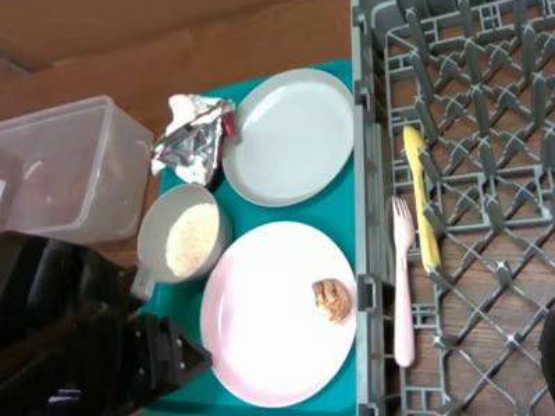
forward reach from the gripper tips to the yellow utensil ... 0.366 meters.
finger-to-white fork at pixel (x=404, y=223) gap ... 0.355 meters.
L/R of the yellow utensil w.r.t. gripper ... Right.
